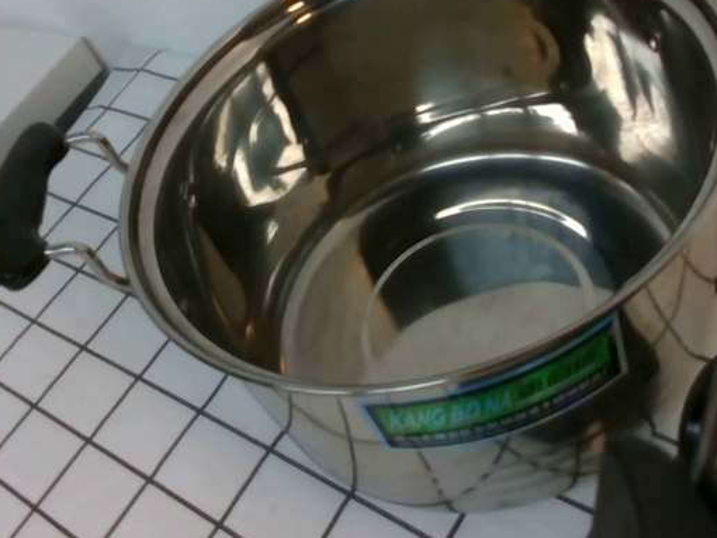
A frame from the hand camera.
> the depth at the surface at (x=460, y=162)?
approx. 46.0 cm
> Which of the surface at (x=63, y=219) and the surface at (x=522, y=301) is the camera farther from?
the surface at (x=63, y=219)
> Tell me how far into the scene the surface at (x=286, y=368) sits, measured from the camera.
approx. 43.0 cm
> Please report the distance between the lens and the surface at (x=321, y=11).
approx. 40.9 cm
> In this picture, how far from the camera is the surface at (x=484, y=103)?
approx. 44.2 cm
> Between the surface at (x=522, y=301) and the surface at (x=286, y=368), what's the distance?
approx. 12.2 cm
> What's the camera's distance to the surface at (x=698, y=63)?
approx. 32.4 cm
